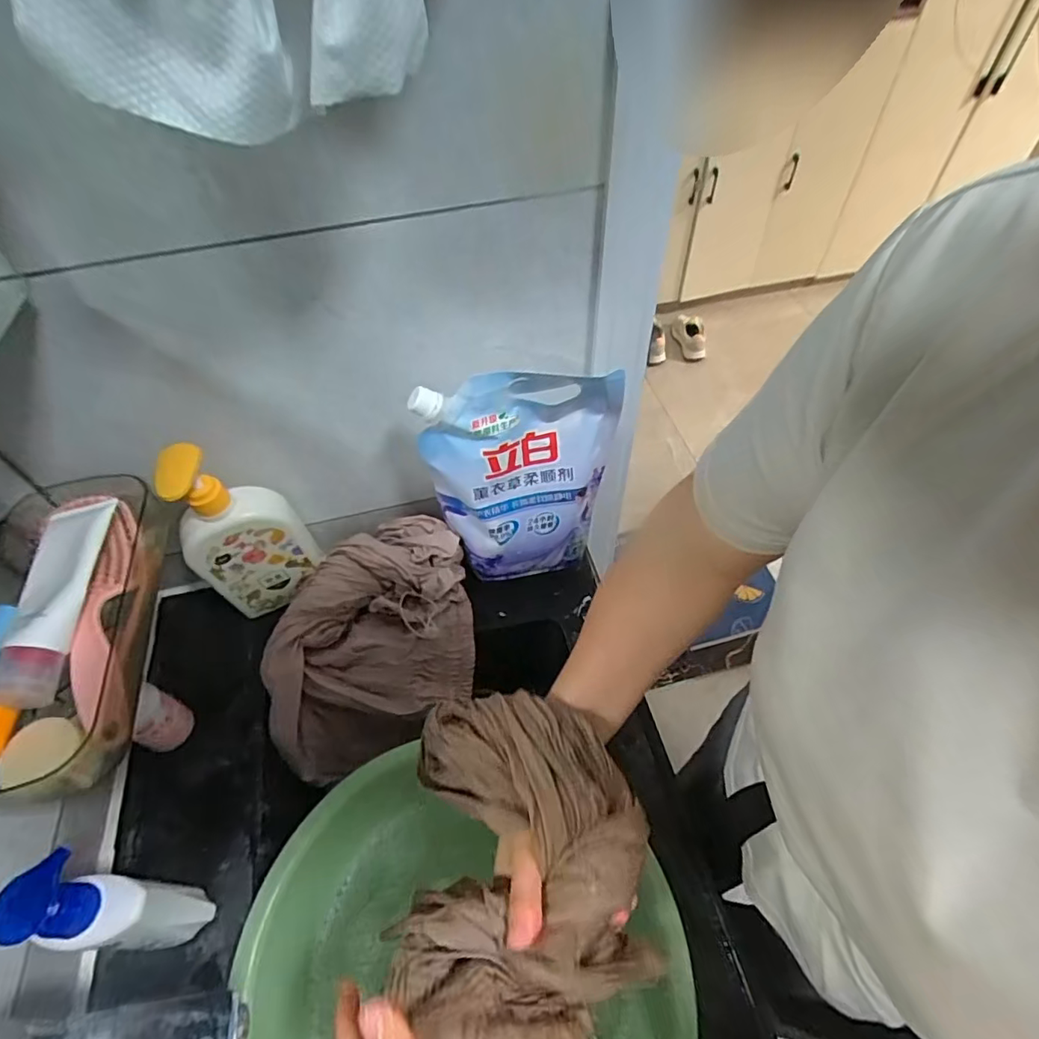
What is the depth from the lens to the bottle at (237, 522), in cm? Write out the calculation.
Opposite edges: (157, 457), (303, 579)
True size across the line of sight ≈ 18.5 cm
Size in the image = √((303 − 157)² + (579 − 457)²) = 190 px
Focal length ≈ 550 px
Distance from the camera = focal length × true size ÷ size in the image = 550 × 18.5 ÷ 190 = 53.6 cm
